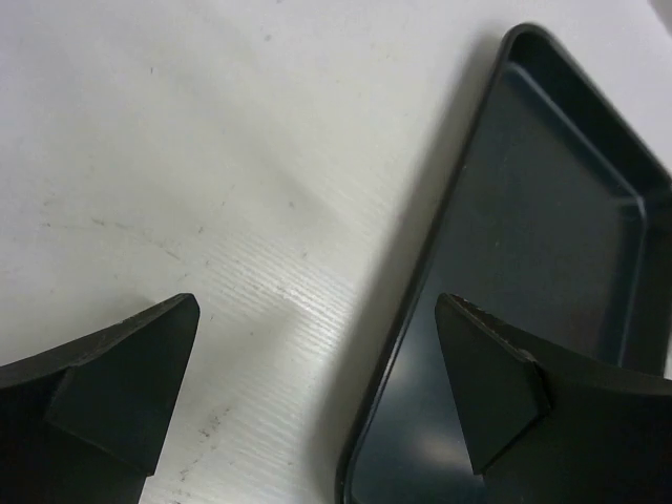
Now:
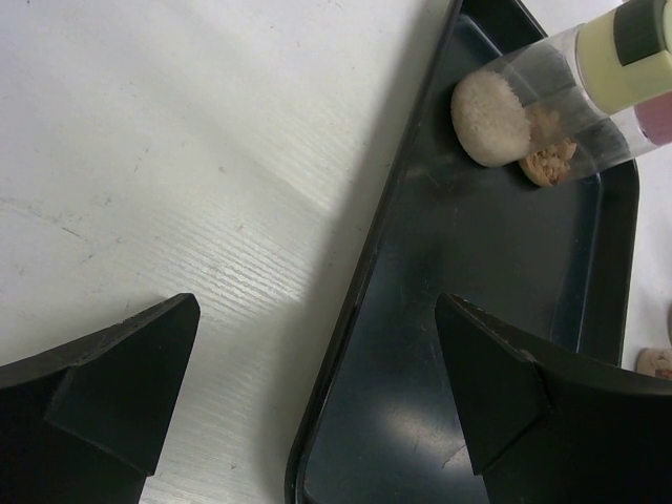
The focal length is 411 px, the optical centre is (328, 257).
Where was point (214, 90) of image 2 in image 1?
[288, 137]
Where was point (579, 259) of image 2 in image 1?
[621, 294]
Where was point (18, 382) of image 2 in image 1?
on the gripper
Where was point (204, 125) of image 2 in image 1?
[278, 167]
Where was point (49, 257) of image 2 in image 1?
[155, 275]
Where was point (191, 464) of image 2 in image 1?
[256, 458]
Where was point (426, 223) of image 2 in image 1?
[469, 254]
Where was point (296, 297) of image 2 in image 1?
[349, 317]
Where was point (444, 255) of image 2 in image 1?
[485, 285]
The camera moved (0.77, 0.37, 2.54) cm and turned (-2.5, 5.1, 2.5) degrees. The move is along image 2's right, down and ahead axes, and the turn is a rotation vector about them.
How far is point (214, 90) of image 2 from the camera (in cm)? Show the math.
Same point in image 1: (288, 137)
Lens distortion: small
Corrected for the turn = (288, 137) rotated by (2.5, -5.1, -2.5) degrees = (244, 118)
Disparity in x = 244 - 214 = 30 px
Pixels from centre = 244 - 328 = -84 px
Depth = (focal length * move right - pixels from centre * move ahead) / disparity = (411 * 0.77 - (-84) * 2.54) / 30 = (316.47 - (-213.36)) / 30 = 529.83 / 30 = 17.7 cm
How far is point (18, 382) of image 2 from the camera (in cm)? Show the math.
Same point in image 1: it moves with the camera, so can't triangulate
Depth by eye ~ 7.1 cm
